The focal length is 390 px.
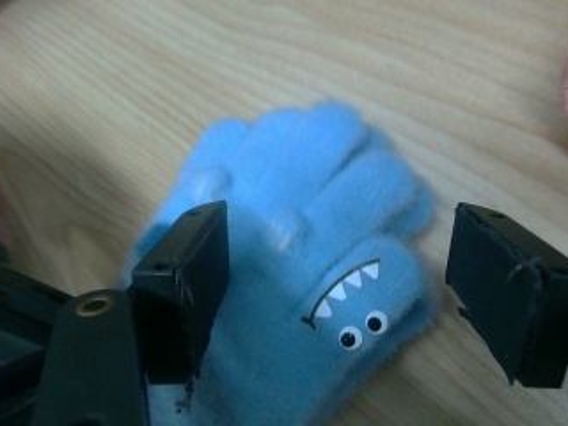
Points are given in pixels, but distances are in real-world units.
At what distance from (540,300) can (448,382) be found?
0.05 meters

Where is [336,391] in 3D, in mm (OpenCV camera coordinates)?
(13, 44, 95)

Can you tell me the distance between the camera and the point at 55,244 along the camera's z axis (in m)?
0.15

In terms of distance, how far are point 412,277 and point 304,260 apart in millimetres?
29

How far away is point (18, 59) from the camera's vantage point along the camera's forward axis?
203 millimetres

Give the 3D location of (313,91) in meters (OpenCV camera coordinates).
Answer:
(0.012, -0.047, 0.150)

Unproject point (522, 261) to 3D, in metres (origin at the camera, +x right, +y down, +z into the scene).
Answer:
(0.042, 0.009, 0.065)

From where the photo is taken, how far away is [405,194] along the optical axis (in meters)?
0.11

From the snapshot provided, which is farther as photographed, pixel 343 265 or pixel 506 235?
pixel 343 265

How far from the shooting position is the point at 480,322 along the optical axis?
3.11 inches

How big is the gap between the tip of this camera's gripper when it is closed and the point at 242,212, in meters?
0.03

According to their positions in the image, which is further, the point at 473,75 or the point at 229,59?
the point at 229,59

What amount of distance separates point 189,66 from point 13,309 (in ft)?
0.40

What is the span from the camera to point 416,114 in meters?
0.14

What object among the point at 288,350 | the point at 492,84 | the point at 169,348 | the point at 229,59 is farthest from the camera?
the point at 229,59

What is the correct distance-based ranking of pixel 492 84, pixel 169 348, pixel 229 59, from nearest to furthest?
pixel 169 348 < pixel 492 84 < pixel 229 59

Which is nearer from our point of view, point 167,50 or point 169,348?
point 169,348

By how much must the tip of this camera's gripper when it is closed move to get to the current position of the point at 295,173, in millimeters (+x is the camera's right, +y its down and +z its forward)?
(-10, -21, 5)

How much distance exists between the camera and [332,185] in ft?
0.37

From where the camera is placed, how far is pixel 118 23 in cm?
19.7

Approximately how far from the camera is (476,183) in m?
0.12

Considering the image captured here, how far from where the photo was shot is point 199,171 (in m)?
0.12

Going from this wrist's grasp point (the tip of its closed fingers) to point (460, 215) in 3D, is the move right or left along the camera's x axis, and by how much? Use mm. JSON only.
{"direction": "right", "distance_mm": 26}

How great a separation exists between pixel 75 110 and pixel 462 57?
165 mm

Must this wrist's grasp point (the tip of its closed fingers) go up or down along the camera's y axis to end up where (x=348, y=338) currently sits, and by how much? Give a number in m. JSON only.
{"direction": "down", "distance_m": 0.023}

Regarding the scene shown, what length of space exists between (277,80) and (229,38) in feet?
0.12

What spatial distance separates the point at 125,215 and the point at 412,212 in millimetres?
103
